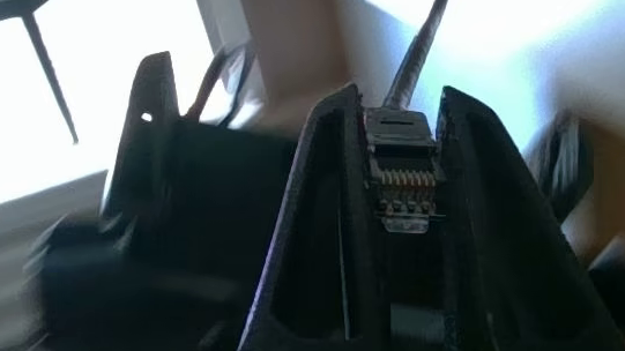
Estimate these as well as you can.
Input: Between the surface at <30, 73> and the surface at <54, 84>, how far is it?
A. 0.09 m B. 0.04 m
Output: A. 0.09 m
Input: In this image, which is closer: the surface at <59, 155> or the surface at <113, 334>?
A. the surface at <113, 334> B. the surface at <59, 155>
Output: A. the surface at <113, 334>
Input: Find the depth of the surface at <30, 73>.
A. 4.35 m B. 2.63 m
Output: B. 2.63 m
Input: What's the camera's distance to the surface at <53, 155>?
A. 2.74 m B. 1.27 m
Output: A. 2.74 m
